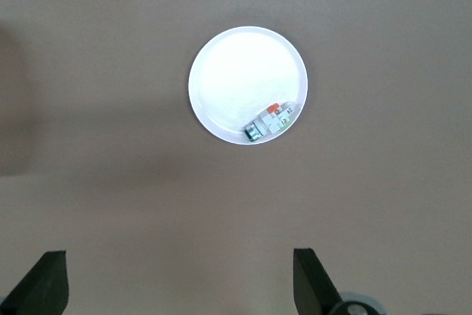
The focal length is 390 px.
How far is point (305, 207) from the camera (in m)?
0.649
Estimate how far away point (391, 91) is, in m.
0.609
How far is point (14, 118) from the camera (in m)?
0.632
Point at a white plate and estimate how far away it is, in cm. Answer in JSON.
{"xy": [248, 70], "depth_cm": 60.4}
